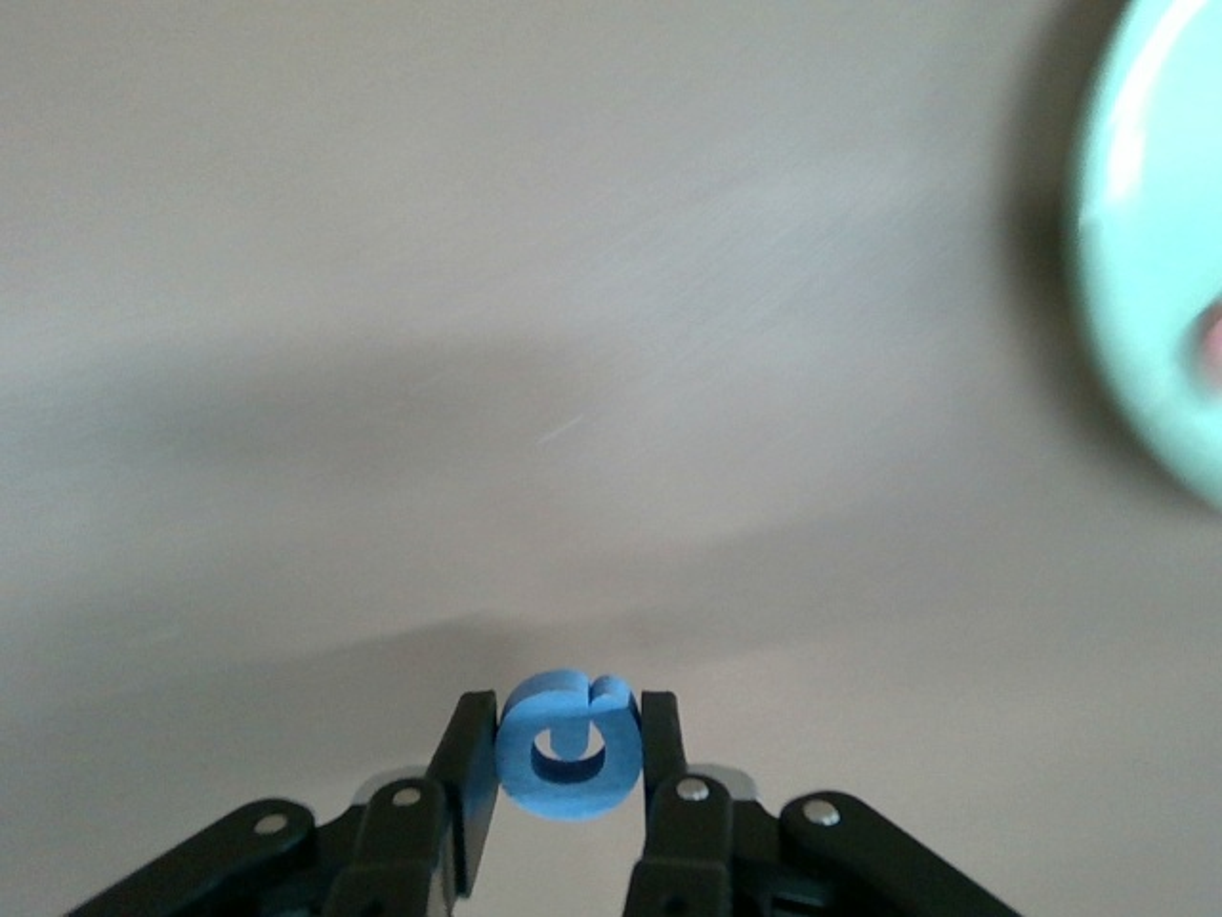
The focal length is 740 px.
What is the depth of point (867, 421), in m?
0.214
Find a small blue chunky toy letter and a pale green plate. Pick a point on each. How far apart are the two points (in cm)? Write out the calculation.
Small blue chunky toy letter: pixel (562, 784), depth ≈ 14.8 cm
Pale green plate: pixel (1148, 201), depth ≈ 21.1 cm
Difference in the image plane ≈ 21.6 cm
Depth difference = 21.1 − 14.8 = 6.3 cm
Distance = √(difference in the image plane² + depth difference²) = √(21.6² + 6.3²) = 22.5 cm
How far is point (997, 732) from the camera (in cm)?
23.6
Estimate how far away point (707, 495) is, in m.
0.212
